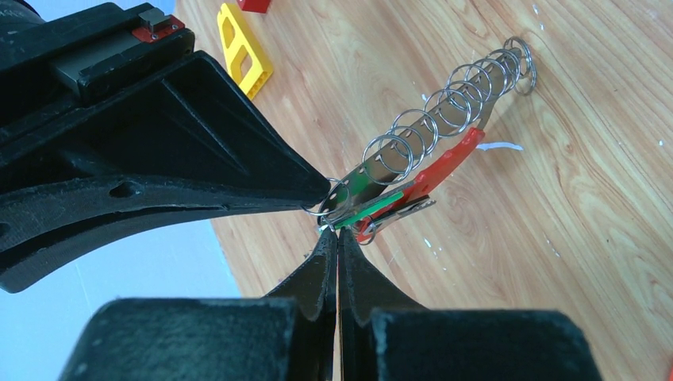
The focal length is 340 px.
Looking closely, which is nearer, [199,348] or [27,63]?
[199,348]

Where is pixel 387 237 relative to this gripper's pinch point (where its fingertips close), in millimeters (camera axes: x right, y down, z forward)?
(46, 26, 194)

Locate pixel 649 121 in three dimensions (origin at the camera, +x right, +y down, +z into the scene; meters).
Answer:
(0.163, -0.039, 0.180)

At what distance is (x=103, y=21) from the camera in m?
0.115

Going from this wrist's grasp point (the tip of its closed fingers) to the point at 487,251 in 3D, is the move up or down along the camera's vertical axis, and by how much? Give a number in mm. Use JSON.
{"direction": "down", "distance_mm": 27}

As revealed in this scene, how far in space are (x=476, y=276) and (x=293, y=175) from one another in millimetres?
198

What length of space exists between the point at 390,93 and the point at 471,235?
5.47 inches

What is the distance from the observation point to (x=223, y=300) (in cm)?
3.4

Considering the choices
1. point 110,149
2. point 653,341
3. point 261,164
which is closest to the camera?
point 110,149

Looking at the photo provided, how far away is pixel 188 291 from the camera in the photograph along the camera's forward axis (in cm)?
65.2

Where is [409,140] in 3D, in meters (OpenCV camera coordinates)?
(0.031, -0.025, 0.161)

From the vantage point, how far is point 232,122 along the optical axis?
14.5cm

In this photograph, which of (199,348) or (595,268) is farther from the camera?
(595,268)

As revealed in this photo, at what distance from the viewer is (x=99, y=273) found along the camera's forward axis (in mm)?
595

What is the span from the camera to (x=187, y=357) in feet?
0.101

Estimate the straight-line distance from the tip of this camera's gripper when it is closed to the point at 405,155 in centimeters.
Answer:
4.8

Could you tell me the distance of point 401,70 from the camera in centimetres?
28.8

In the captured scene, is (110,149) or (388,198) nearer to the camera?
(110,149)

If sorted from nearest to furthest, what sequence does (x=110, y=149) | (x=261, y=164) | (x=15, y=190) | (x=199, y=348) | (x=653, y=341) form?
(x=199, y=348), (x=15, y=190), (x=110, y=149), (x=261, y=164), (x=653, y=341)

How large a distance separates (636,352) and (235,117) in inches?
10.47

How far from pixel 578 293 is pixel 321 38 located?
1.032ft

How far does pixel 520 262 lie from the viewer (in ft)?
0.814

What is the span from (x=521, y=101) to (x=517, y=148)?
30mm

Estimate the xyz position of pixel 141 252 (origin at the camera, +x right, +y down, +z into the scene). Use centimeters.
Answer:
(-38.0, 11.1, 64.4)

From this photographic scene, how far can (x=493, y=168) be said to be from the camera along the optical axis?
0.815 feet

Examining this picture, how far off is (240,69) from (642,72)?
0.446 m

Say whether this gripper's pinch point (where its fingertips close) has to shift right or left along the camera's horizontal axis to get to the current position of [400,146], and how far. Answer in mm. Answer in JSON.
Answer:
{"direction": "right", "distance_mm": 28}
